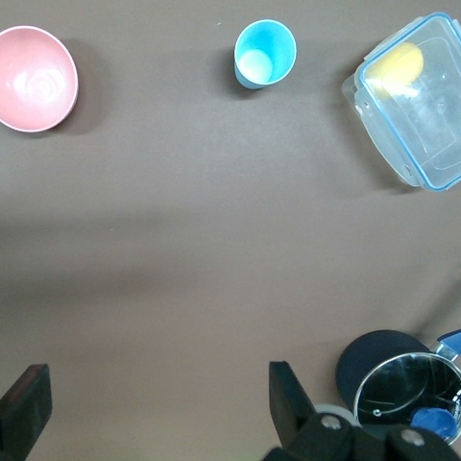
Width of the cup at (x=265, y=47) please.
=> 3.3 in
